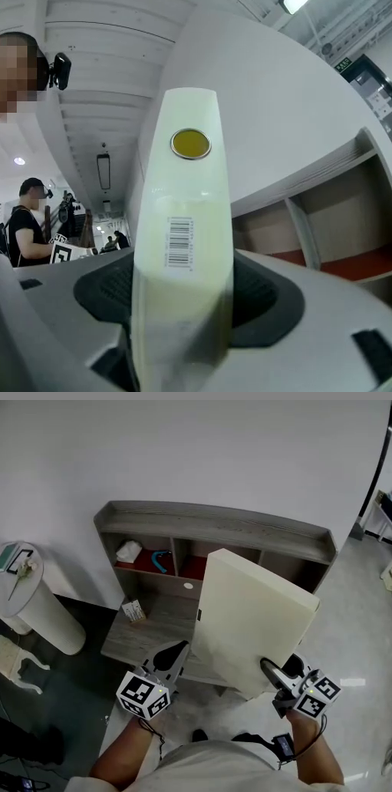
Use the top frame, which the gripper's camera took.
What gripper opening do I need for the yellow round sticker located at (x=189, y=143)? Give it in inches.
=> Approximately 1.3 in.
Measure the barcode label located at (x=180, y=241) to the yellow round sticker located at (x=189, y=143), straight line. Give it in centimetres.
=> Looks like 7.1 cm.
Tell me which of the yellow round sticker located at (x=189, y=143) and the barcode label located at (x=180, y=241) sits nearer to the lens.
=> The barcode label is in front.
